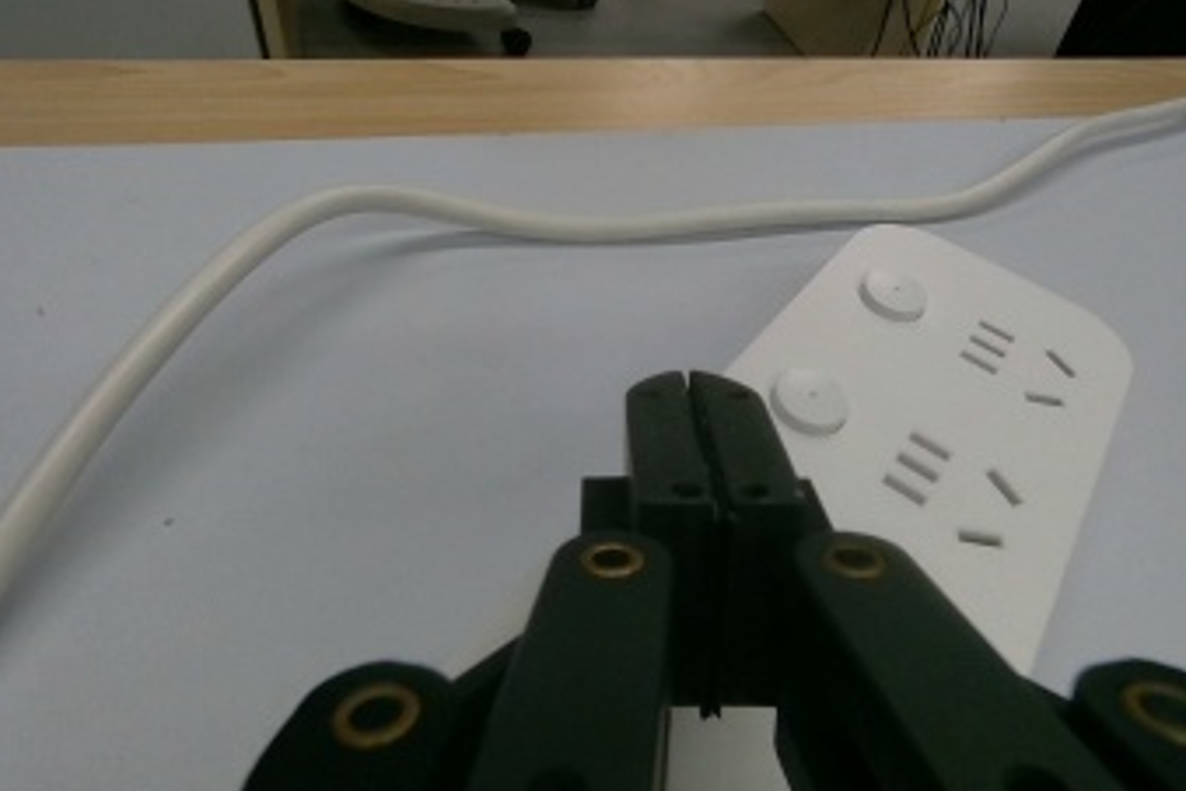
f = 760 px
Looking at this photo, what's the depth of the round button located at (806,397)? Report lengths in centimeters. Tell me briefly.
Answer:
14.2 cm from the camera.
Depth to the white power strip, please. Report lengths in centimeters. Tell me briefly.
Answer:
It's 15.3 cm away.
I need the width of the round button located at (806,397). Report lengths in centimeters. Tell me briefly.
Answer:
Somewhere near 1.4 cm.
